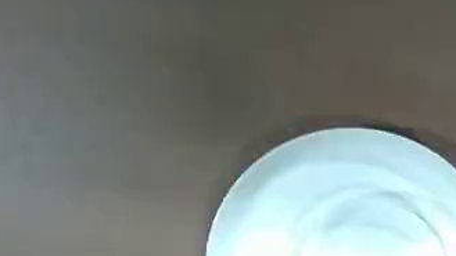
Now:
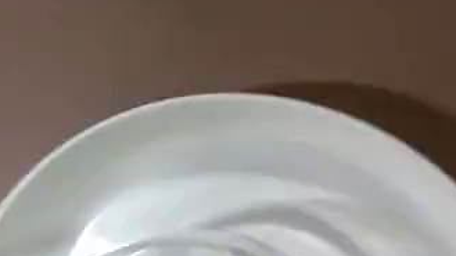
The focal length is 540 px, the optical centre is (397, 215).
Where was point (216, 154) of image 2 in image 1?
[361, 155]
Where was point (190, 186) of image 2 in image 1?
[342, 168]
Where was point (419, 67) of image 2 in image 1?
out of view
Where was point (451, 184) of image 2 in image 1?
out of view
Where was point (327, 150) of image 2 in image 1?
[416, 163]
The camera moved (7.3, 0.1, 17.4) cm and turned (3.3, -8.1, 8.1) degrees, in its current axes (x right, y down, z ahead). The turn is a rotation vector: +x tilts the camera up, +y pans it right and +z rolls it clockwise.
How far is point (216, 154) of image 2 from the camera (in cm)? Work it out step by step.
Match in image 1: (361, 155)
Lens distortion: small
Without the rotation = (361, 155) rotated by (-3.3, 8.1, -8.1) degrees = (431, 187)
Disparity in x = 431 - 216 = 215 px
Pixels from centre = 431 - 397 = 34 px
Depth = (focal length · move right - pixels from centre · move ahead) / disparity = (540 · 7.3 - 34 · 17.4) / 215 = (3942 - 591.6) / 215 = 3350.4 / 215 = 15.6 cm
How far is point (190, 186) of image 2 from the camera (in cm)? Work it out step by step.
Match in image 1: (342, 168)
Lens distortion: small
Without the rotation = (342, 168) rotated by (-3.3, 8.1, -8.1) degrees = (415, 202)
Disparity in x = 415 - 190 = 225 px
Pixels from centre = 415 - 397 = 18 px
Depth = (focal length · move right - pixels from centre · move ahead) / disparity = (540 · 7.3 - 18 · 17.4) / 225 = (3942 - 313.2) / 225 = 3628.8 / 225 = 16.1 cm
